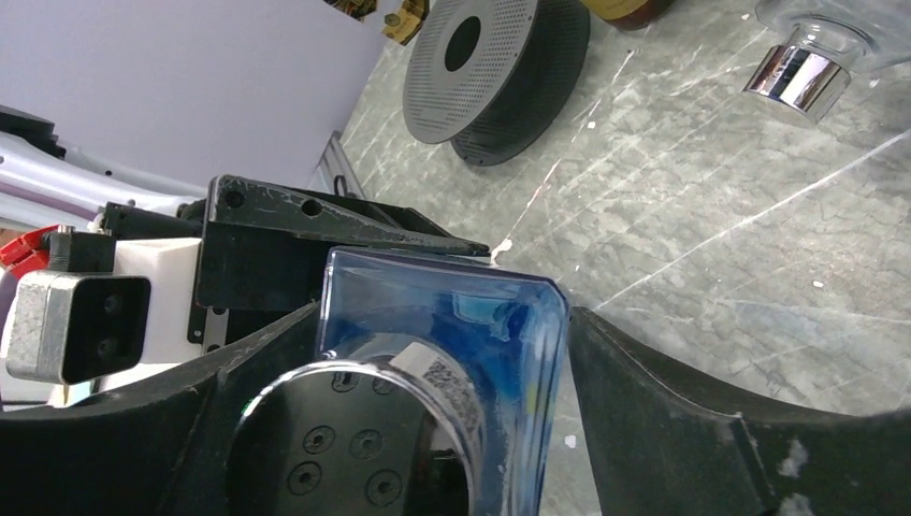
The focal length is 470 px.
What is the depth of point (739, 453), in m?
0.054
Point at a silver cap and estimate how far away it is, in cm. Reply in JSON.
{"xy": [798, 80], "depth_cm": 18.9}
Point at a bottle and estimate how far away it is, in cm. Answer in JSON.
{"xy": [846, 34], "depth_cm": 17.9}
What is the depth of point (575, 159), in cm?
38.6
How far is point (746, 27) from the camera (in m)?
0.297
